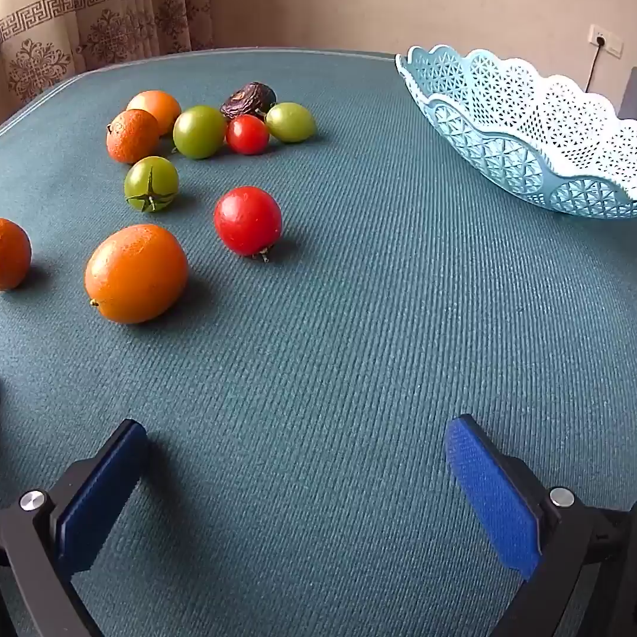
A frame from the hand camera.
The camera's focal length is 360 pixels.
When adding a border on one side to centre the light blue lattice basket located at <551, 142>, which side gets the border, right or left?
a. right
b. left

a

The light blue lattice basket located at <551, 142> would fall on which page of a book spread, left or right, if the image is printed as-is?
a. right
b. left

a

